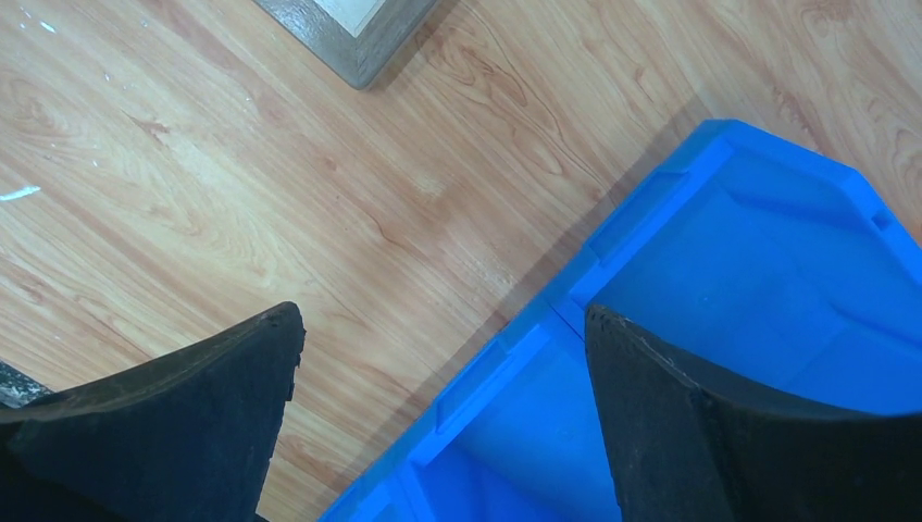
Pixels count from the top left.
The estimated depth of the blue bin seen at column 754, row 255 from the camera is thirty-four centimetres.
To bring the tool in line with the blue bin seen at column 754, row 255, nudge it right.
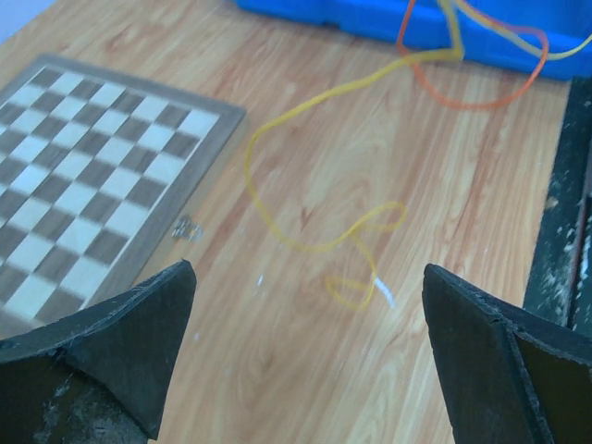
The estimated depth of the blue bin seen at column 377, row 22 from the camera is forty-seven centimetres.
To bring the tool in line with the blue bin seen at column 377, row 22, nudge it right.
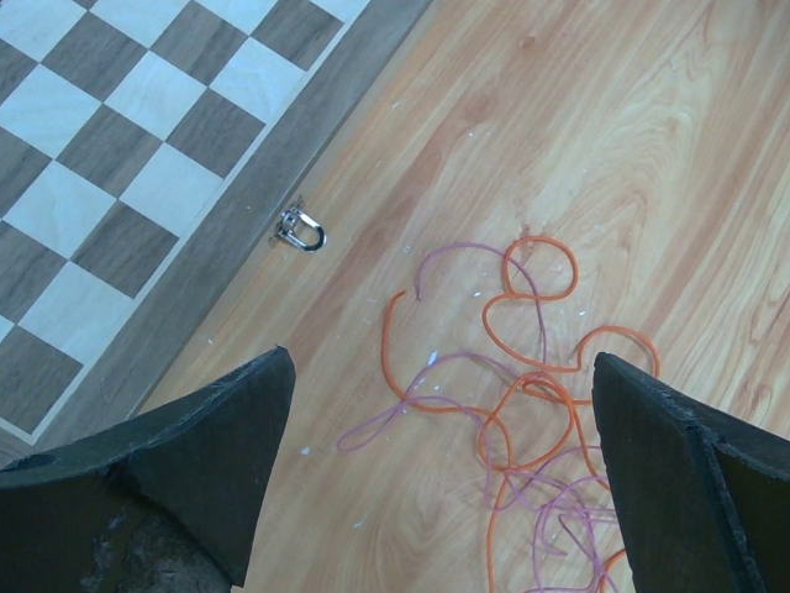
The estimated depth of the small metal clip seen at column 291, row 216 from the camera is twenty-four centimetres.
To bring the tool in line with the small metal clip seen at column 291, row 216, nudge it left.
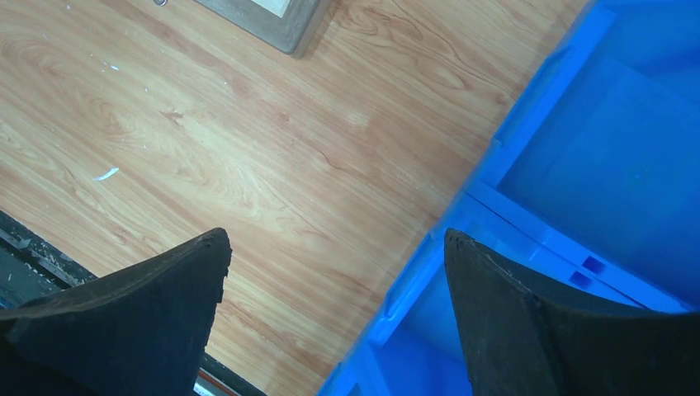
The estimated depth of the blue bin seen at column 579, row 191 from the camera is twenty-eight centimetres.
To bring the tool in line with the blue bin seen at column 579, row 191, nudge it right.
